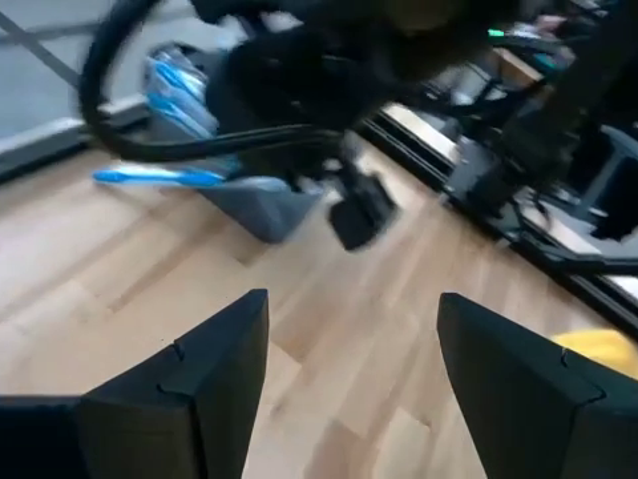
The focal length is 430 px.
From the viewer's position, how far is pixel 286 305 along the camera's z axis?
1.287 ft

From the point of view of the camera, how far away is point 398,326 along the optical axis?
17.21 inches

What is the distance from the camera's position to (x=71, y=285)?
0.317 metres

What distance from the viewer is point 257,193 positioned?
40.5 cm

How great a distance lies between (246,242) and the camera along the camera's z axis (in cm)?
42.0

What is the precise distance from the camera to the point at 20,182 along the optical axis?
1.152ft

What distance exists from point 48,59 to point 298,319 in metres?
1.954

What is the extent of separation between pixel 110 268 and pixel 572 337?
52.4 cm

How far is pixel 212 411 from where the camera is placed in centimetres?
6.8

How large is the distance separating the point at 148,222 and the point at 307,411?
0.213 metres

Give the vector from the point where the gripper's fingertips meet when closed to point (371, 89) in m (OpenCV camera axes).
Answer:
(0.016, -0.091, 0.095)

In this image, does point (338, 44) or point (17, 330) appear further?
point (17, 330)

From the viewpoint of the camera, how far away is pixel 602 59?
416 mm

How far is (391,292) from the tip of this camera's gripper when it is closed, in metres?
0.364

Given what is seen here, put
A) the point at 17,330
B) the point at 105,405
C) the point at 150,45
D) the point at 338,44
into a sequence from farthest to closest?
the point at 150,45
the point at 17,330
the point at 338,44
the point at 105,405

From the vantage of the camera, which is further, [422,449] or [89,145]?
[89,145]

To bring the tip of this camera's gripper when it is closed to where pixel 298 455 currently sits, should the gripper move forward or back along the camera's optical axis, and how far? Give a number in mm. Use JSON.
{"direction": "forward", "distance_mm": 201}

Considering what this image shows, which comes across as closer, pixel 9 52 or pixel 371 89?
pixel 371 89

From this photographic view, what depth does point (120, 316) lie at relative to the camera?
31.8 cm

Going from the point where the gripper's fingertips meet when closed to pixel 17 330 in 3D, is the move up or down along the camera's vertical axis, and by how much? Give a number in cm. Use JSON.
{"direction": "down", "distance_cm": 4.1}

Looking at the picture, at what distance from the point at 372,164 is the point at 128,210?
35.2 centimetres

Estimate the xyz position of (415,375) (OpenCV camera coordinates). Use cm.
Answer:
(9.1, 12.9, 40.7)

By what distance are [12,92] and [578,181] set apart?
7.585ft

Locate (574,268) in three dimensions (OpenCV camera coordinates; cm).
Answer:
(36.5, 4.1, 61.4)

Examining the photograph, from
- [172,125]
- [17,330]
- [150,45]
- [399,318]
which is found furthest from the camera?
[150,45]

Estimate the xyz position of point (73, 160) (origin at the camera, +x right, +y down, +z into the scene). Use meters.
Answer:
(-0.224, -0.072, 0.389)

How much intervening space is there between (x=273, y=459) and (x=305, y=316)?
0.128 metres
